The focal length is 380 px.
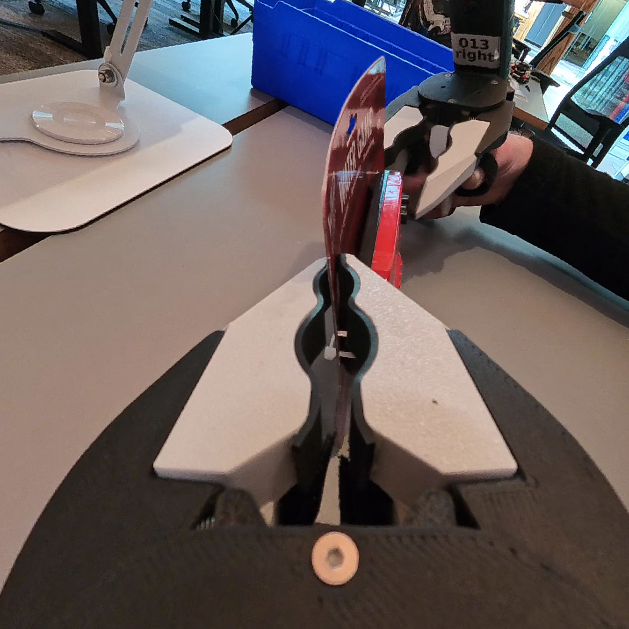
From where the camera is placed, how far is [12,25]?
2.044 meters

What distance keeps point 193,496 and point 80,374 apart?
0.162 m

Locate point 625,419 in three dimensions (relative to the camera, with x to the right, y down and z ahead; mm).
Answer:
(241, 80, 279)

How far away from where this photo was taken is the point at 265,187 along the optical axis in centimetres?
34.5

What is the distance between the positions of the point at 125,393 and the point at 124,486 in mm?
143

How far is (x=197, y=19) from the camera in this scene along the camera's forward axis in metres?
3.009

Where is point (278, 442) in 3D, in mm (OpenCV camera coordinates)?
(-6, 23, 70)

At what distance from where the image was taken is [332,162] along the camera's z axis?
129 millimetres

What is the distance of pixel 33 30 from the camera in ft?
6.803

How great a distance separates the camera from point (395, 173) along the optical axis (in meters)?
0.192

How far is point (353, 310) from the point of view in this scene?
0.334 feet

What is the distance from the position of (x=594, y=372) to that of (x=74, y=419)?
0.366 meters

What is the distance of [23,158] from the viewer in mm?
276

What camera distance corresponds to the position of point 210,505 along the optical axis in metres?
0.062

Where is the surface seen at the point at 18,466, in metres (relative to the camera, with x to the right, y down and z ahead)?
(-0.119, 0.061, 0.164)

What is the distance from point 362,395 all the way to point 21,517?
15.4 cm
